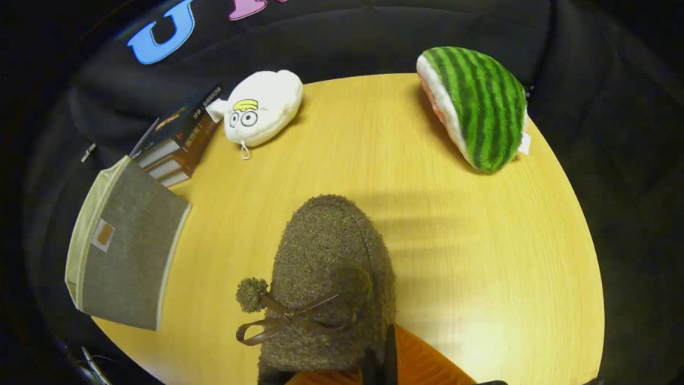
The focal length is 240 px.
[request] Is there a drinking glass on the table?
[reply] No, there's no drinking glass on the table.
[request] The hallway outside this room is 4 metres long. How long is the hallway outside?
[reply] The hallway outside is 4 metres long.
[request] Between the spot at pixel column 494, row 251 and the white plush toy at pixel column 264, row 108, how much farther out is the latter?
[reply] Just about 18.7 cm.
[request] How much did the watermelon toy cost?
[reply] Can't tell its price from a photo.
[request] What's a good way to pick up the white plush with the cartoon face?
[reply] Grip it gently around its soft body rather than by the small loop.
